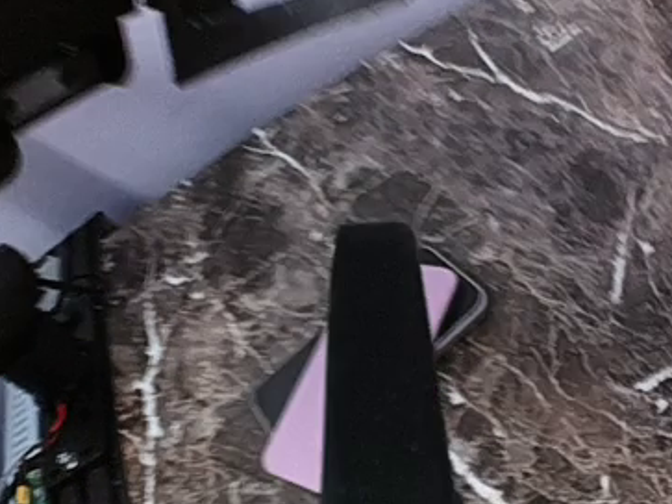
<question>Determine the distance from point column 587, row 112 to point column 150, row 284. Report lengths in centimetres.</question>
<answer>approx 37.2 centimetres</answer>
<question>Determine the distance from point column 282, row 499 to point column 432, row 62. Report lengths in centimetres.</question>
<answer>approx 39.1 centimetres</answer>
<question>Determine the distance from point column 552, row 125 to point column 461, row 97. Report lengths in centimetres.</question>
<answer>approx 9.1 centimetres</answer>
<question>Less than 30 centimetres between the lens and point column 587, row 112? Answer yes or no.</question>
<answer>no</answer>
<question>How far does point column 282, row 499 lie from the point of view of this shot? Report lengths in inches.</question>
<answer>About 13.2 inches from the camera.</answer>
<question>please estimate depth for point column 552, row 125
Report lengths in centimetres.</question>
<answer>Maybe 43.0 centimetres.</answer>
